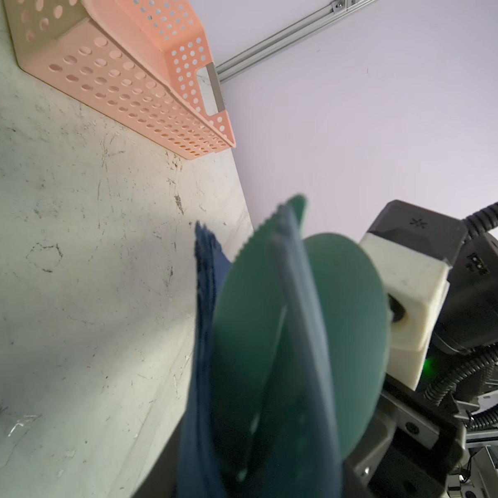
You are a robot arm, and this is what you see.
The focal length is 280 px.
1. You're trying to reach the pink basket located at x=122, y=54. Move left or right?
That's left.
2. Using the camera on my hand, how far up or down is the pink basket located at x=122, y=54 from where I point?
Should be 0.115 meters up.
3. how far do the fingers have to go forward to get to the pink basket located at x=122, y=54
Roughly 0.207 meters.
